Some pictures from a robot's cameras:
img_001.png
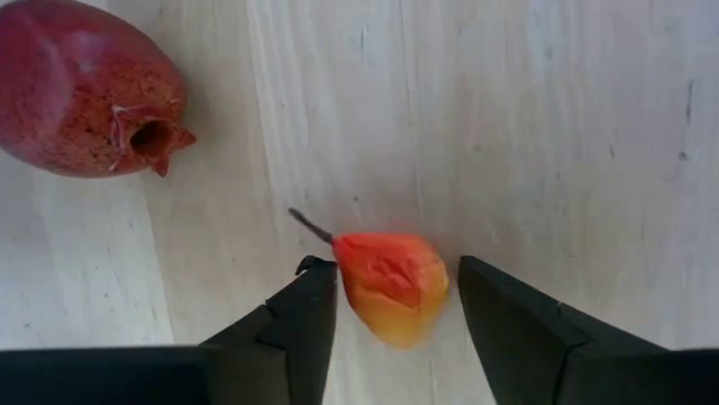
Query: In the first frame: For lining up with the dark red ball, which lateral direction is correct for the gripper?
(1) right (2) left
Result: 2
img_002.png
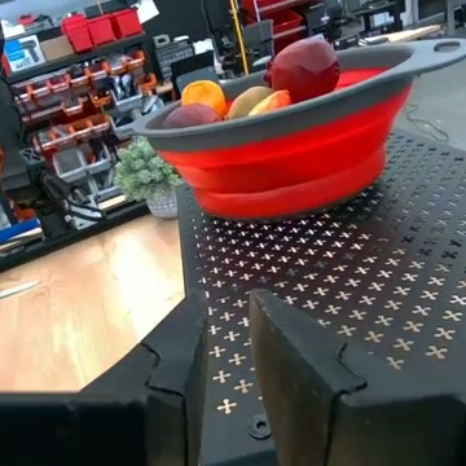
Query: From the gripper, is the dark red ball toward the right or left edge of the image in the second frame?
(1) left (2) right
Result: 2
